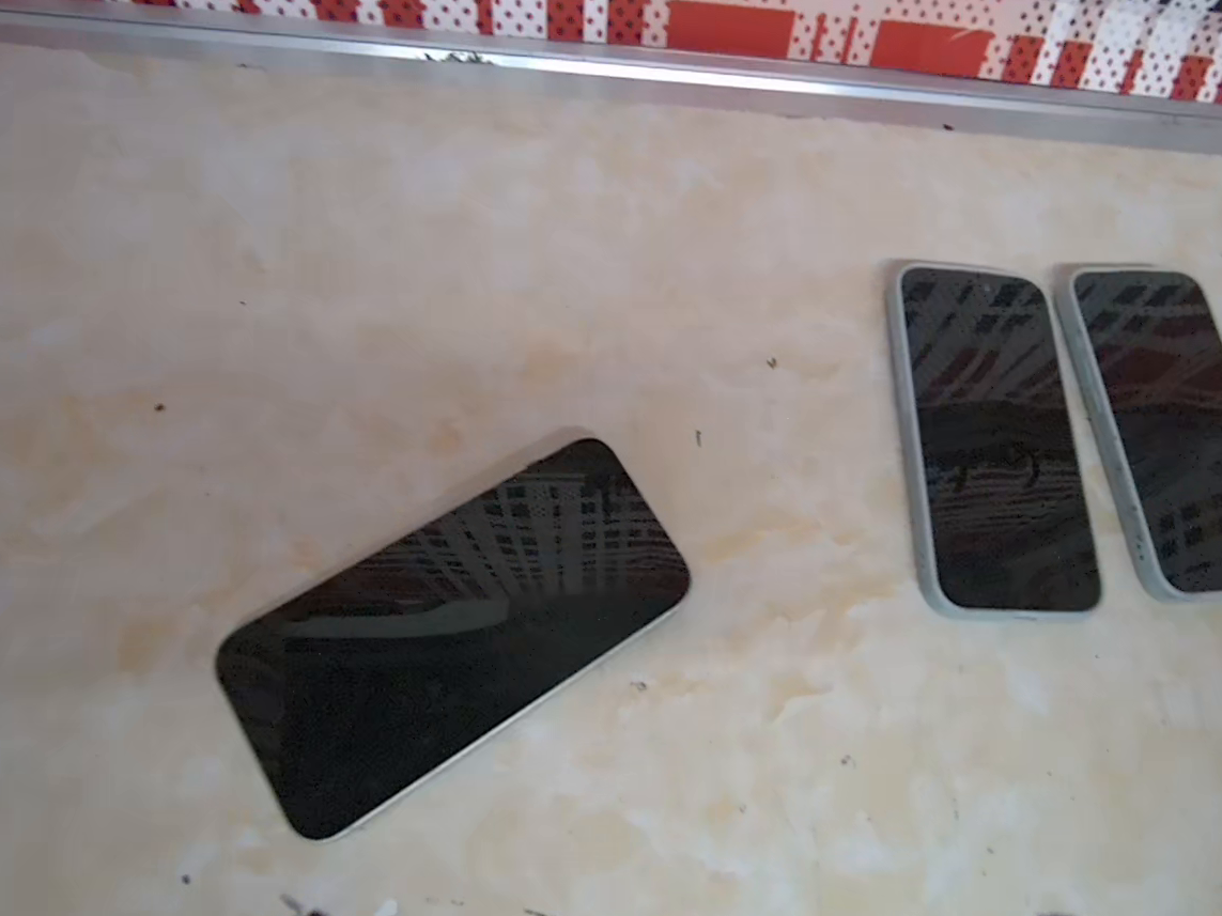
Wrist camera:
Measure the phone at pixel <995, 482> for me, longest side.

14.9 centimeters

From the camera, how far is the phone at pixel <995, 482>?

29.2 centimeters

